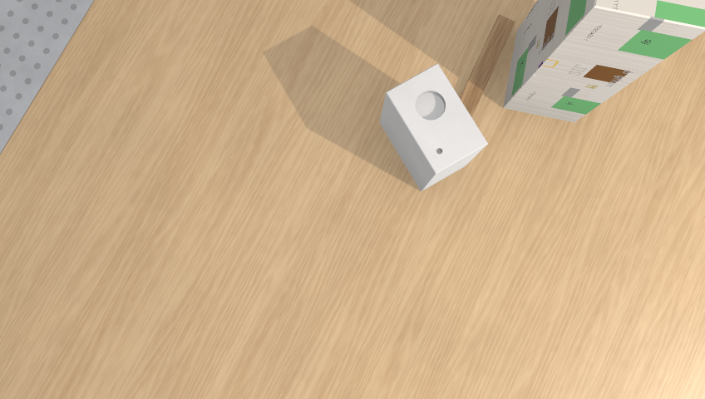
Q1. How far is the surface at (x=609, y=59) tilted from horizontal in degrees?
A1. 90

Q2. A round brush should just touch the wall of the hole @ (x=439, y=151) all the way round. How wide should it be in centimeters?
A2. 0.4

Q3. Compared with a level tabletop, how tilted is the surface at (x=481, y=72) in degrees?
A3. 0

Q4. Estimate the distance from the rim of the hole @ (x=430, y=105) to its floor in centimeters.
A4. 0.5

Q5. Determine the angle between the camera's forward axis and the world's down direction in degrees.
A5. 8

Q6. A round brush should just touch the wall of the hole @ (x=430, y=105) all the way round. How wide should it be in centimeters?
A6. 2.0

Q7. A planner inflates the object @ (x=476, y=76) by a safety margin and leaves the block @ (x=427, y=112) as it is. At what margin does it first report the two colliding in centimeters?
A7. 0.5

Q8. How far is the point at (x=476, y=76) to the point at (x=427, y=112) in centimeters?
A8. 9.5

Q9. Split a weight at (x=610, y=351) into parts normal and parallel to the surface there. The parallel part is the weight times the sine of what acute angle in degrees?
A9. 0

